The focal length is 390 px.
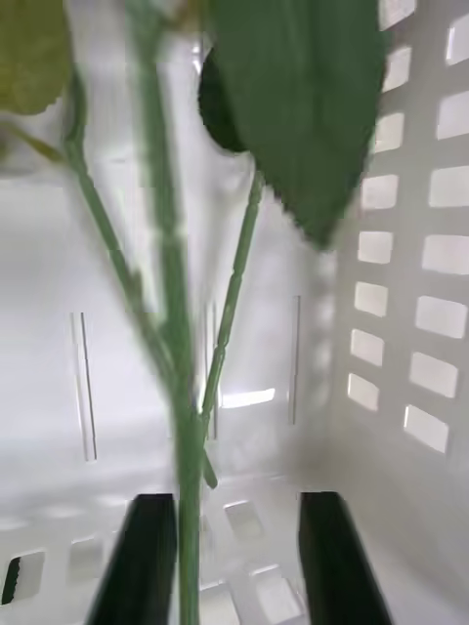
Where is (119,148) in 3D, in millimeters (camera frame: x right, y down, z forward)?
(-44, -67, 154)

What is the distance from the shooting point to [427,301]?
158 millimetres

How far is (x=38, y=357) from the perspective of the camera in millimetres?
164

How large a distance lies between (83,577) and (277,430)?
0.113 meters

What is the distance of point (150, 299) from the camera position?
0.567 feet

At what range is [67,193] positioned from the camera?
15.2 centimetres

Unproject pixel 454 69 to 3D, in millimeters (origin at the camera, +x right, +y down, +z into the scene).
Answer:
(82, -89, 138)

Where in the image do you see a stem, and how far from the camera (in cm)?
[179, 371], 18.4 cm

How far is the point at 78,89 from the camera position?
14.5 centimetres

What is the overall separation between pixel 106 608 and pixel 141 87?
0.167 m

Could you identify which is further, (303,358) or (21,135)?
(303,358)

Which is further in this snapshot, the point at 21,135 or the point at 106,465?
the point at 106,465

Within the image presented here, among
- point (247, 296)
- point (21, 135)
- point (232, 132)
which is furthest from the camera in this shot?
point (247, 296)

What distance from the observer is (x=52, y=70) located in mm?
116

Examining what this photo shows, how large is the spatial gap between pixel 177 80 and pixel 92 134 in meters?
0.041

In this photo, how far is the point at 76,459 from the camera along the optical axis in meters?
0.180

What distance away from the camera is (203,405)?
193mm

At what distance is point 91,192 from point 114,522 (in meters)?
0.155
